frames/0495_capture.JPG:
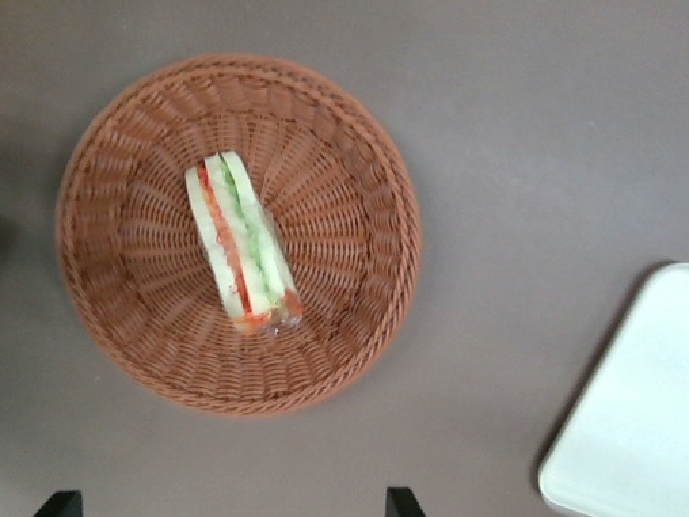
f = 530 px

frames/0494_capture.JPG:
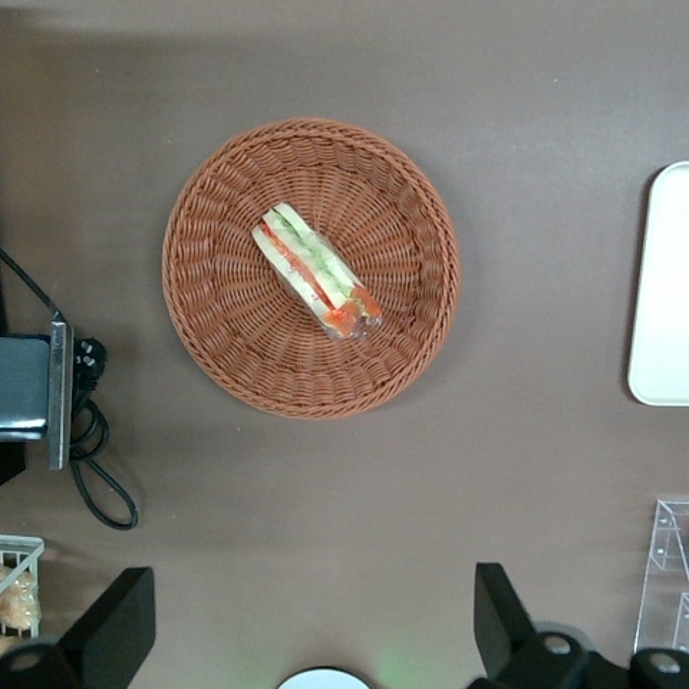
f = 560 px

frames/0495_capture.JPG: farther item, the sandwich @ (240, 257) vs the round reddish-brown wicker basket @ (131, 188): round reddish-brown wicker basket
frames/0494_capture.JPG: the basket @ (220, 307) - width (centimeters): 29.1
